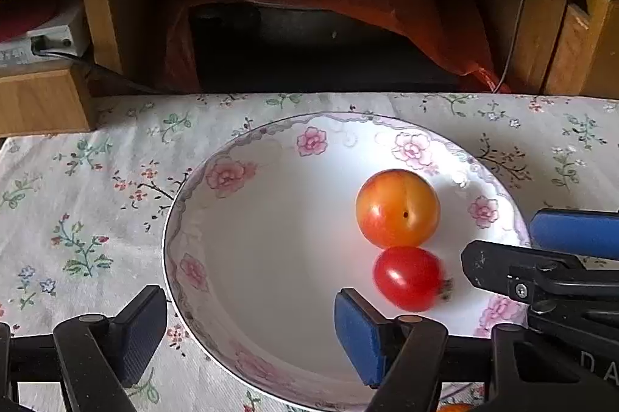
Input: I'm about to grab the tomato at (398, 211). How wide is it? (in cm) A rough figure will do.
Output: 4 cm
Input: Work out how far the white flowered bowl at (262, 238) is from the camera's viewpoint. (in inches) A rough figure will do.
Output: 10 in
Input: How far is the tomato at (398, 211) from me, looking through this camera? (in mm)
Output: 211 mm
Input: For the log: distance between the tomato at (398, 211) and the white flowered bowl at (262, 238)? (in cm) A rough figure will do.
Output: 8 cm
